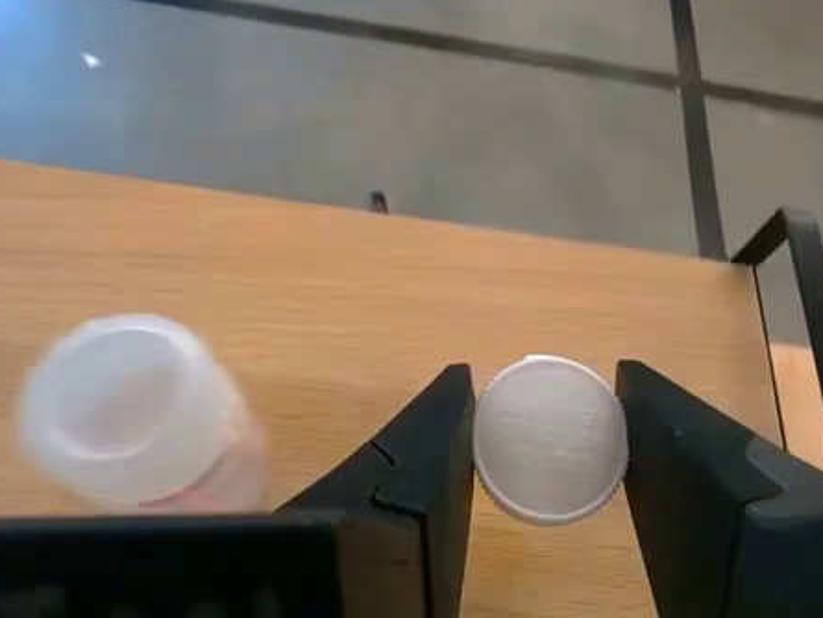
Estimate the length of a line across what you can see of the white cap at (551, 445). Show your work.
Real size ≈ 2.6 cm
Edge pixels: (551, 356), (551, 524)
Size in the image = 524 - 356 = 168 px
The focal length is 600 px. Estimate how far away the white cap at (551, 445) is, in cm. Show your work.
Depth = focal length · real size / size in the image = 600 · 2.6 / 168 = 9.3 cm
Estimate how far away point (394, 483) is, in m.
0.06
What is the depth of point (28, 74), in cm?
128.1
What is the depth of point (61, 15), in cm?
138.0
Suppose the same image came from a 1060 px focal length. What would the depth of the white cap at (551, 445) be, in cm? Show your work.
Depth = focal length · real size / size in the image = 1060 · 2.6 / 168 = 16.4 cm
